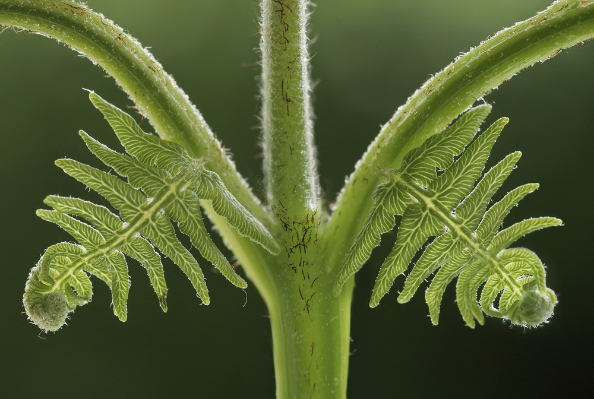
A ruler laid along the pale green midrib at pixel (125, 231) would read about 1.6cm.
